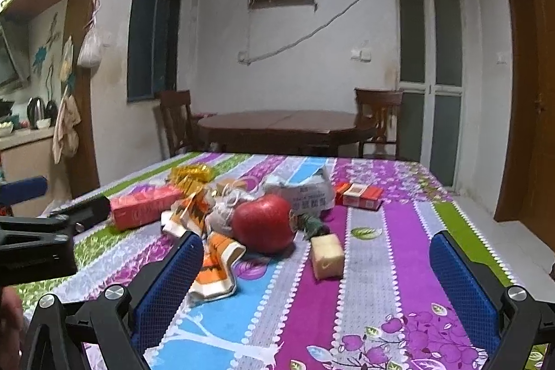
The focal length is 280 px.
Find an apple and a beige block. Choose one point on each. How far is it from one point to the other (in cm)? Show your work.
Apple: at (264, 224), depth ≈ 31.6 cm
Beige block: at (327, 255), depth ≈ 28.5 cm
Difference across the image ≈ 7.7 cm
Depth difference = 31.6 - 28.5 = 3.1 cm
Total distance = sqrt(difference across the image^2 + depth difference^2) = sqrt(7.7^2 + 3.1^2) = 8.3 cm
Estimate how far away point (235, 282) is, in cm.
25.6
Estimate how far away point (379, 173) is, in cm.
69.9
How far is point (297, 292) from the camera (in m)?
0.264
